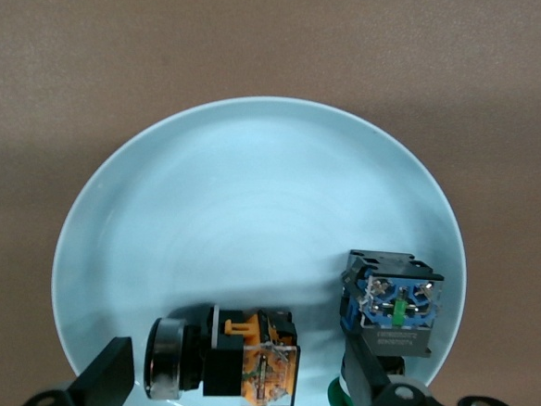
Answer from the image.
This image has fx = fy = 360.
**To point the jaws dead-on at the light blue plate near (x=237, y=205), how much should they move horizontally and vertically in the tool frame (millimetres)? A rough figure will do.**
2 left, 62 up

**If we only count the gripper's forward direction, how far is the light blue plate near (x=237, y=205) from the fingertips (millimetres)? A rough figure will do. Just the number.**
10

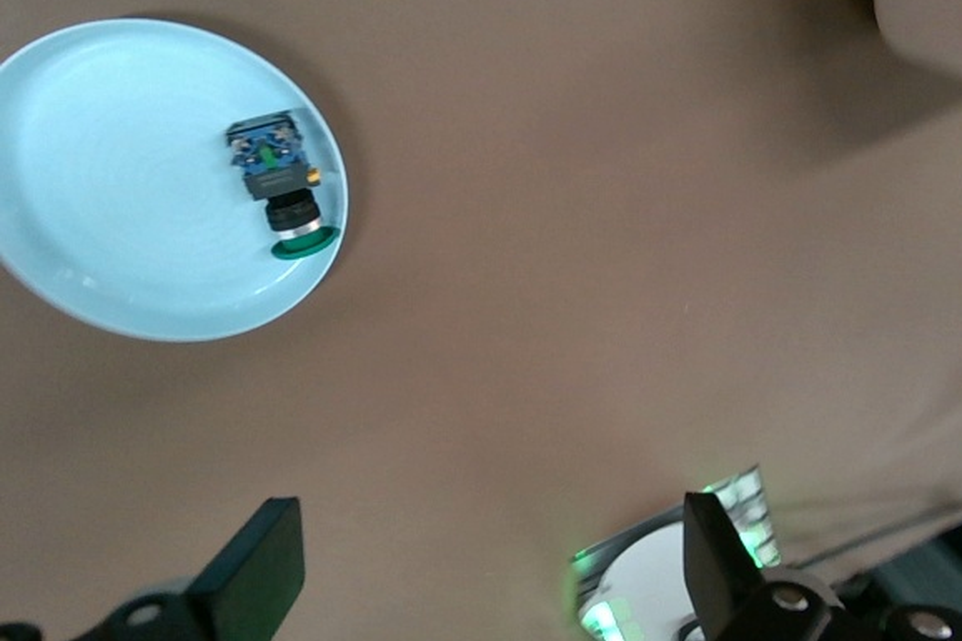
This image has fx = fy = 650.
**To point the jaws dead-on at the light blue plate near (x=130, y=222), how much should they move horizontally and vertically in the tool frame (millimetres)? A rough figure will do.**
224 left, 67 up

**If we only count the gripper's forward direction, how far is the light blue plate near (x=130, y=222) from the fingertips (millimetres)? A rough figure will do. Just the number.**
210

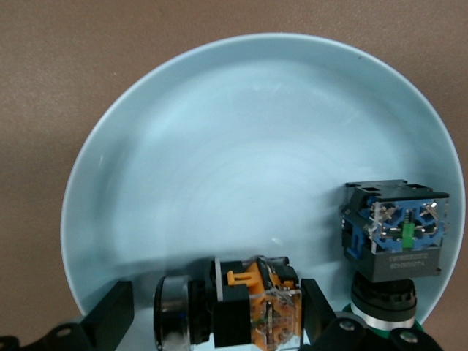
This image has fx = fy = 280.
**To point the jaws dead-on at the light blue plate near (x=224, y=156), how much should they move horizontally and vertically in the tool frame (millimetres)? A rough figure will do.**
5 right, 75 up

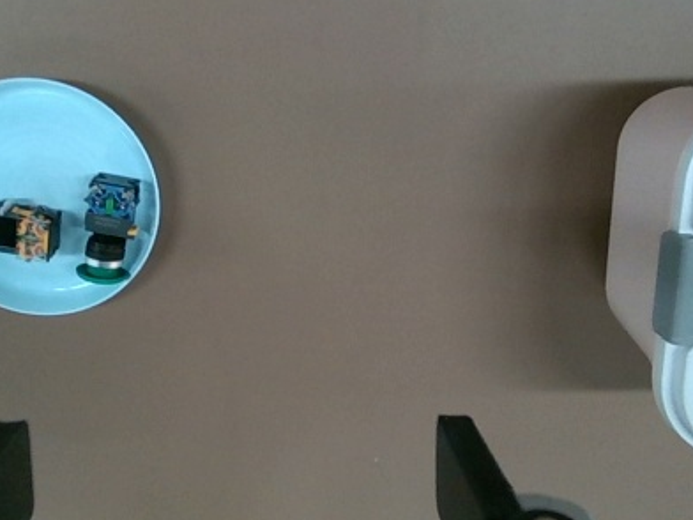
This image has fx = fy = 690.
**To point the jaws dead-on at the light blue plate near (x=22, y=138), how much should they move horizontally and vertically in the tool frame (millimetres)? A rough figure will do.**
188 left, 56 up

